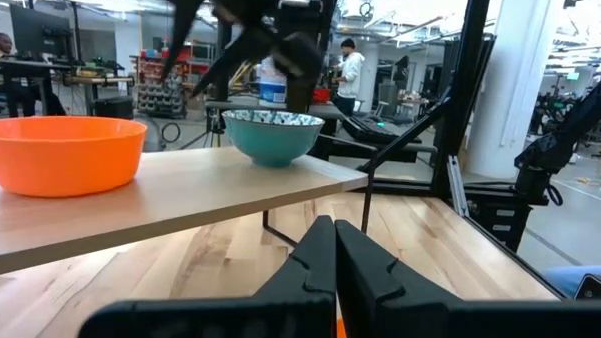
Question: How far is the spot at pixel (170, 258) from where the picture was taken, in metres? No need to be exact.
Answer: 0.42m.

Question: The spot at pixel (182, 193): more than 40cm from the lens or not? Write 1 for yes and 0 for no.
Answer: 0

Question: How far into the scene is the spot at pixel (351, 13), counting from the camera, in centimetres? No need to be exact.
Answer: 382cm.

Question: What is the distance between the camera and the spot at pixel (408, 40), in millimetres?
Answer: 3812mm.

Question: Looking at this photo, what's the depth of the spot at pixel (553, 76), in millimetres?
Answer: 3661mm.

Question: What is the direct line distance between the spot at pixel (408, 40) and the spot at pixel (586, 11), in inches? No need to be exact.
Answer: 73in.

